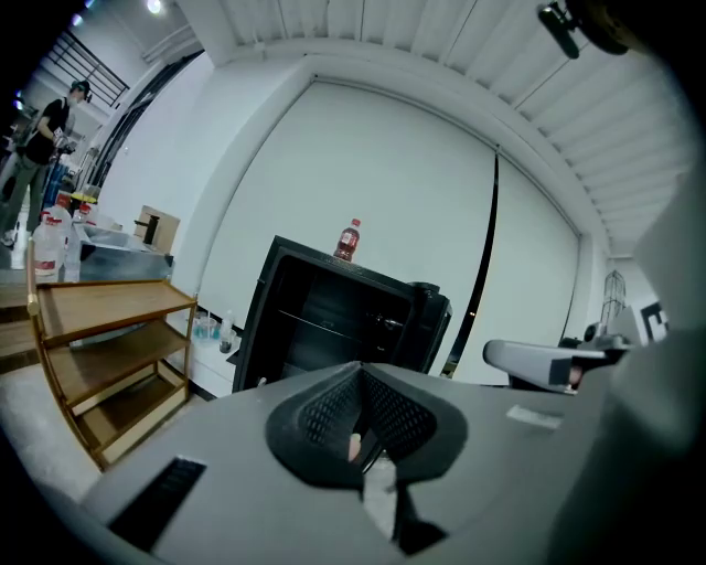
Input: What's the distance to the shelf at (322,324) from the camera position? Don't guess: give 'absent' if it isn't shown.
Output: approx. 25.8 in
